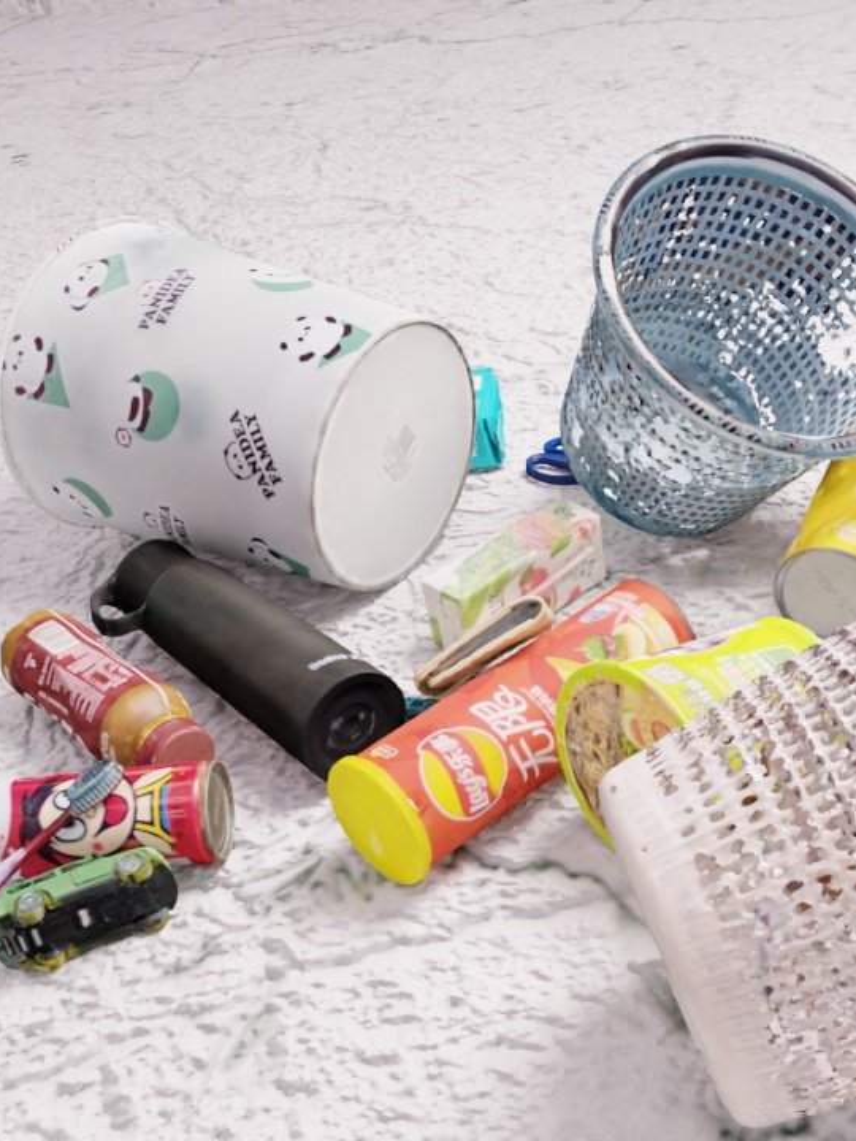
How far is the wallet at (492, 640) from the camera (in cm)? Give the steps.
Edges: (417, 688), (549, 603)
Real size across the view ≈ 8.9 cm
Size in the image = √((549 − 417)² + (688 − 603)²) = 157 px
Focal length ≈ 1450 px
Distance from the camera = focal length × real size / size in the image = 1450 × 8.9 / 157 = 82.2 cm
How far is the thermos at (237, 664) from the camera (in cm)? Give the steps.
Edges: (120, 562), (385, 736)
Real size across the view ≈ 19.0 cm
Size in the image = √((385 − 120)² + (736 − 562)²) = 317 px
Distance from the camera = focal length × real size / size in the image = 1450 × 19.0 / 317 = 86.9 cm
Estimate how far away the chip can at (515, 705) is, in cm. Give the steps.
Edges: (351, 842), (668, 595)
Real size across the view ≈ 21.6 cm
Size in the image = √((668 − 351)² + (842 − 595)²) = 402 px
Distance from the camera = focal length × real size / size in the image = 1450 × 21.6 / 402 = 77.9 cm
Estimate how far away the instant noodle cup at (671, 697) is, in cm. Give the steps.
Edges: (591, 827), (798, 623)
Real size across the view ≈ 14.8 cm
Size in the image = √((798 − 591)² + (827 − 623)²) = 291 px
Distance from the camera = focal length × real size / size in the image = 1450 × 14.8 / 291 = 73.7 cm
